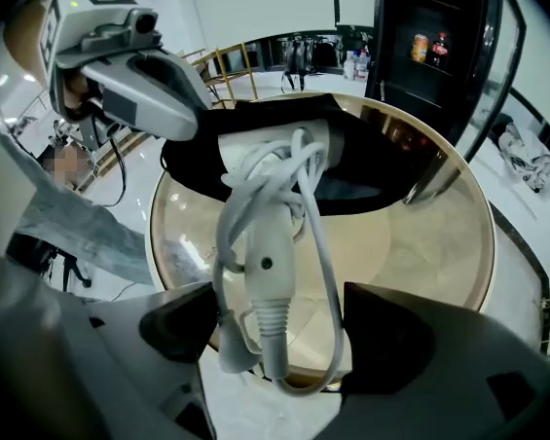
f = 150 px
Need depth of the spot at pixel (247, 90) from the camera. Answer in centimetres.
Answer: About 118.4 cm.
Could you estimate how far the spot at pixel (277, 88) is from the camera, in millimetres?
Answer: About 1011 mm.
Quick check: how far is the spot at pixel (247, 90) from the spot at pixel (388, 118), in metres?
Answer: About 1.500 m.
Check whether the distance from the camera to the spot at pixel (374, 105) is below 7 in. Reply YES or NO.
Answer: NO.
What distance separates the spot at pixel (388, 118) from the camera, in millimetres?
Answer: About 295 mm.
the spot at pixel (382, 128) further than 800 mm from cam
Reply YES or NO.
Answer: NO.
